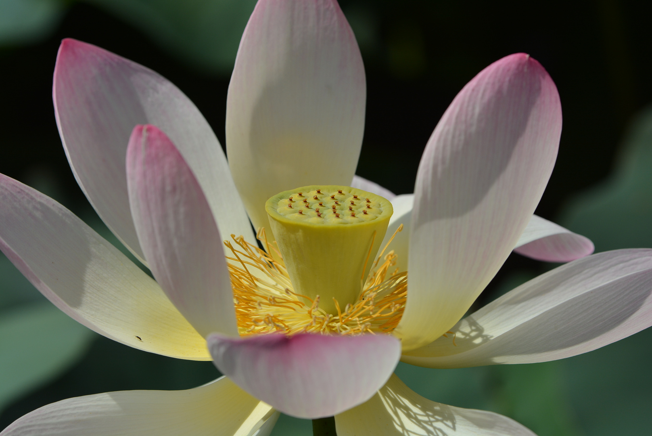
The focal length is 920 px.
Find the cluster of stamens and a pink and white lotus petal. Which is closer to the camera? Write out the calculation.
Cluster of stamens: at (304, 311), depth ≈ 27.1 cm
Pink and white lotus petal: at (478, 189), depth ≈ 22.0 cm
Comparison: 22.0 < 27.1
Closer to the camera: pink and white lotus petal
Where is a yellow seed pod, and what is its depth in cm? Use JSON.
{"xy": [329, 240], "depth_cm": 24.9}
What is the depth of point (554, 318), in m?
0.232
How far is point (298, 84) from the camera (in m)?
0.279
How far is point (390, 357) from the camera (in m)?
0.201
